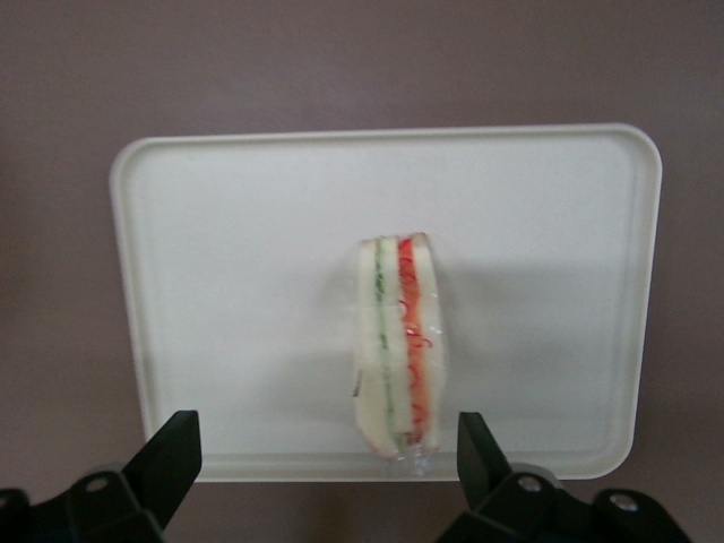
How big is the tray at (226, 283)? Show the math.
Physical size ≈ 38.7 cm
Opposite edges: (128, 314), (647, 300)
Apparent size = √((647 - 128)² + (314 - 300)²) = 519 px
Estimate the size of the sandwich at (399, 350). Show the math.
Physical size ≈ 13.6 cm
Opposite edges: (398, 459), (402, 236)
Apparent size = √((402 - 398)² + (459 - 236)²) = 223 px
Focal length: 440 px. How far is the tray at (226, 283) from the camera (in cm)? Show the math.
Depth = focal length × physical size / apparent size = 440 × 38.7 / 519 = 32.8 cm
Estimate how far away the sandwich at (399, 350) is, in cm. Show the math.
Depth = focal length × physical size / apparent size = 440 × 13.6 / 223 = 26.8 cm
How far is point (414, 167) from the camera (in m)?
0.306
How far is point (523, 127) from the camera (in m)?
0.298
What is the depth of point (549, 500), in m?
0.098
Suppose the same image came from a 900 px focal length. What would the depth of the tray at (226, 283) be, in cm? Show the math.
Depth = focal length × physical size / apparent size = 900 × 38.7 / 519 = 67.1 cm
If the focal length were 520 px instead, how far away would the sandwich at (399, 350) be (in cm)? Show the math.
Depth = focal length × physical size / apparent size = 520 × 13.6 / 223 = 31.7 cm
